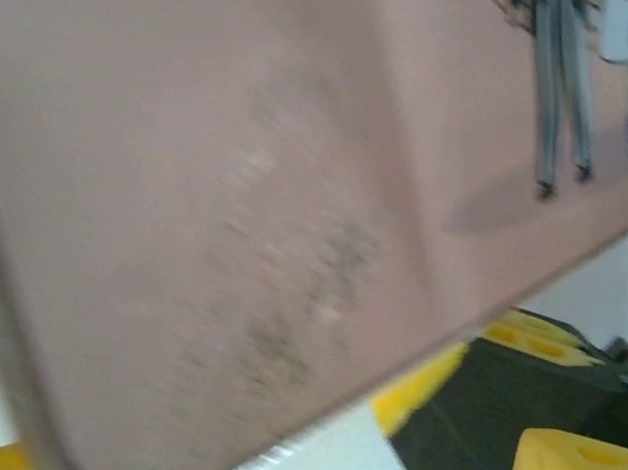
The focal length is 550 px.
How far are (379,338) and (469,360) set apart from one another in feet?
0.168

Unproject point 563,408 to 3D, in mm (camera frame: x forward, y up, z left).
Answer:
(131, -42, -60)

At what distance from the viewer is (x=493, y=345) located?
0.136 m

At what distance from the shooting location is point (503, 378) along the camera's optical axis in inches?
5.31

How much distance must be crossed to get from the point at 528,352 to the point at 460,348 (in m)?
0.018

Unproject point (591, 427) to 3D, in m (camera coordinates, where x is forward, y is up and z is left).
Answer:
(0.130, -0.046, -0.066)

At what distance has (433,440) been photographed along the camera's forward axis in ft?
0.467

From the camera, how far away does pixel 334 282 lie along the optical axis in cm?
9.0

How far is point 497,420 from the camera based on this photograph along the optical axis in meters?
0.136

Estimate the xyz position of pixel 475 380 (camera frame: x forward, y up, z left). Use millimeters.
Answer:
(137, -37, -40)

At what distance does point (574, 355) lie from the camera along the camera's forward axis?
14.6cm

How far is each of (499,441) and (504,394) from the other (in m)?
0.013

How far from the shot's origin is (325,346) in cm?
9.0

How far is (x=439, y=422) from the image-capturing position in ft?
0.464

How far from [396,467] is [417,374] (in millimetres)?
95

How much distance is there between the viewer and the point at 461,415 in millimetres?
139
